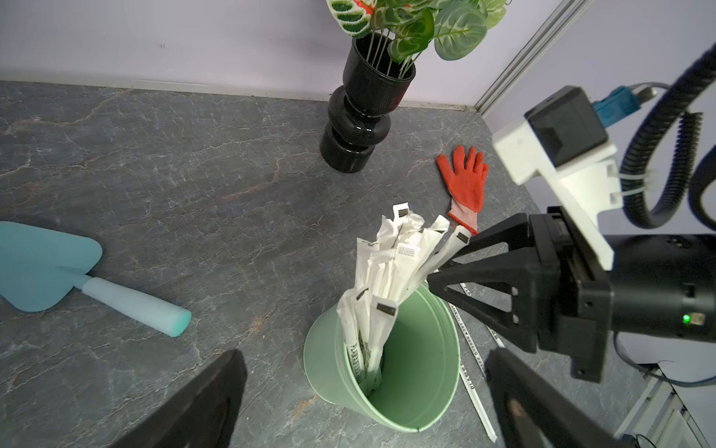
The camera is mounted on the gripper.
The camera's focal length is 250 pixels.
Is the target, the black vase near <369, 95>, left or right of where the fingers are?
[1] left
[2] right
[2] right
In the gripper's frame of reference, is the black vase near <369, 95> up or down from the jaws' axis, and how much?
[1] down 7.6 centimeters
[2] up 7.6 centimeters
[2] up 7.6 centimeters
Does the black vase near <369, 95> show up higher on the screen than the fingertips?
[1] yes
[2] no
[1] yes
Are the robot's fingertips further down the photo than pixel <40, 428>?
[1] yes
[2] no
[2] no
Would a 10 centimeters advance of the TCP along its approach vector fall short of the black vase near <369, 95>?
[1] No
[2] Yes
[2] Yes
